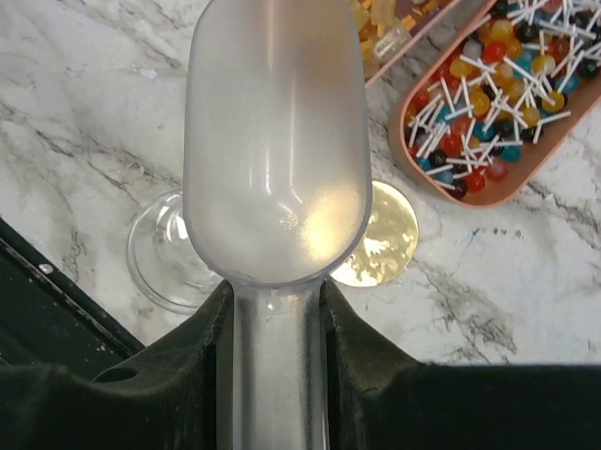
| shallower of the spot at column 368, row 248 and the spot at column 318, row 145 | The spot at column 318, row 145. |
| range to the spot at column 540, row 135 | 31.5 centimetres. |
| estimated depth of the spot at column 129, row 65 | 31.2 centimetres. |
